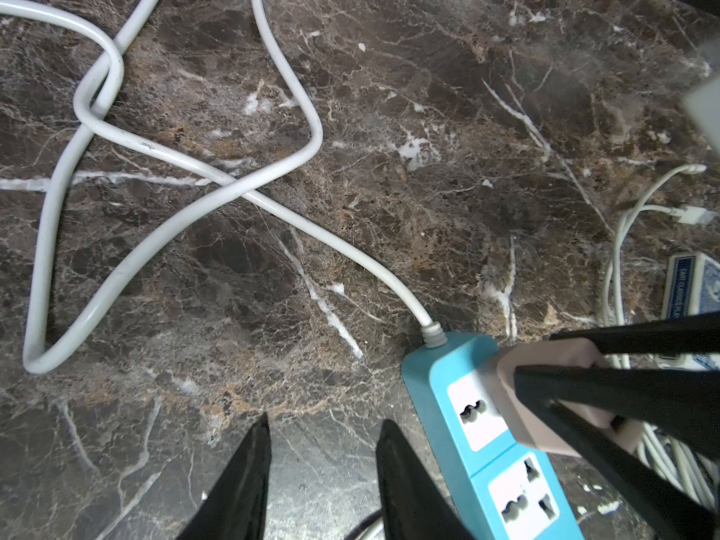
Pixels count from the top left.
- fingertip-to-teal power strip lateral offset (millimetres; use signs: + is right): 94
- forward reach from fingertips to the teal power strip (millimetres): 29
